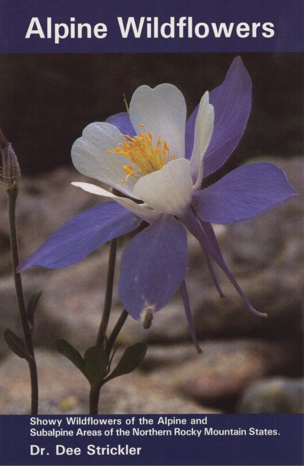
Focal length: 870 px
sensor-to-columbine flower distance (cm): 21.7
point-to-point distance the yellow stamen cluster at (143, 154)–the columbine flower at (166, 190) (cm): 2.2
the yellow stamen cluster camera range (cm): 23.5
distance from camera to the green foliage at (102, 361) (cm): 23.2
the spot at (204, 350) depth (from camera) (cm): 35.1
